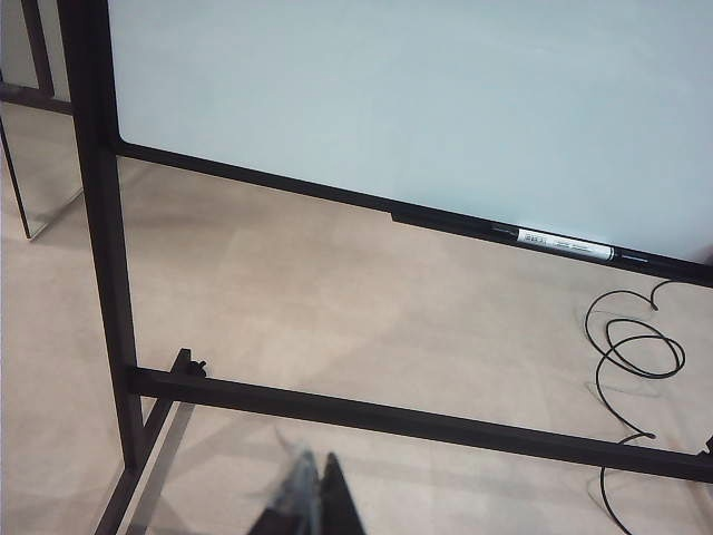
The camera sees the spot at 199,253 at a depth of 1.5 meters.
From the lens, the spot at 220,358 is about 1.2 meters away.
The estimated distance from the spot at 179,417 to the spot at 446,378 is 0.6 meters.
